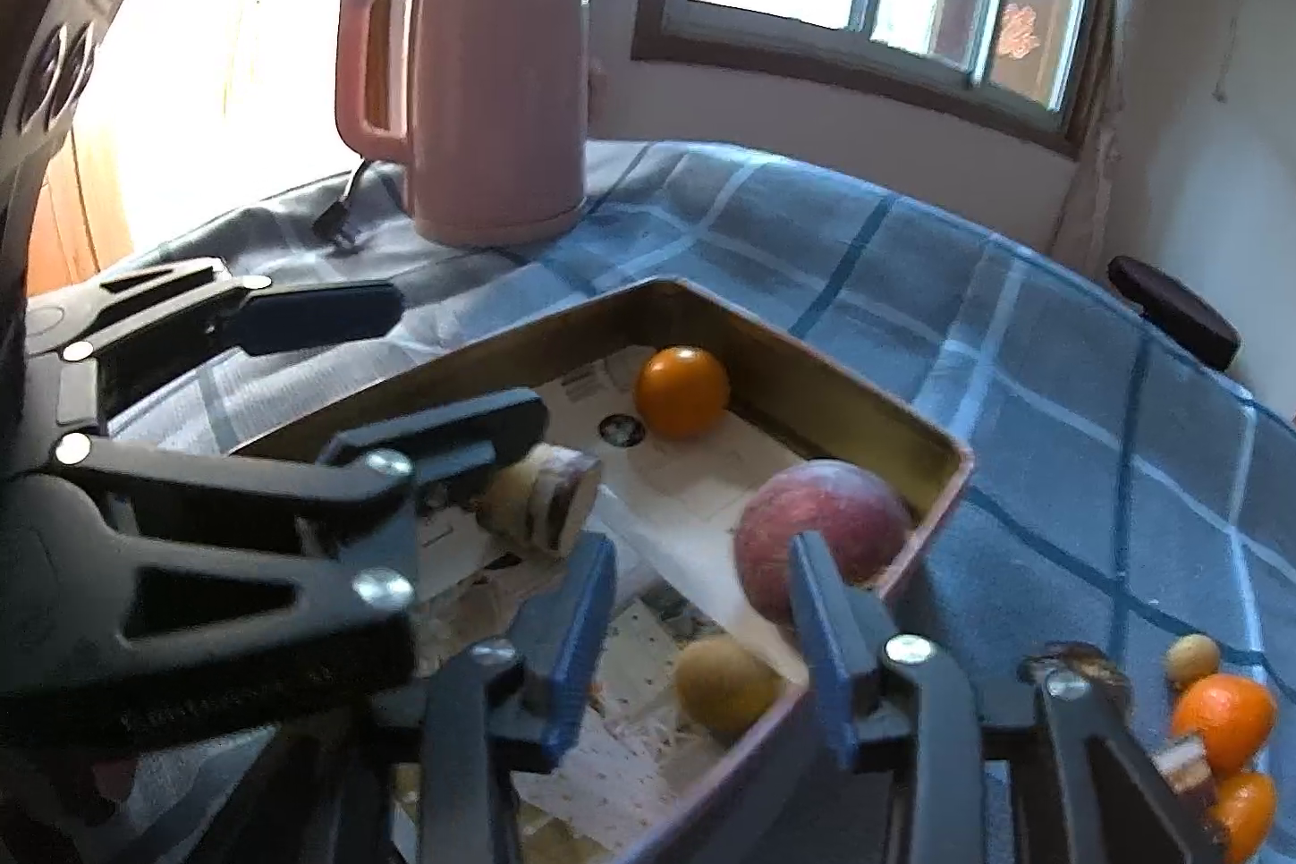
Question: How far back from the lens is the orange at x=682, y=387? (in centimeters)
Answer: 20

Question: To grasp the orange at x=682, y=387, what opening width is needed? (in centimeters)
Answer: 4

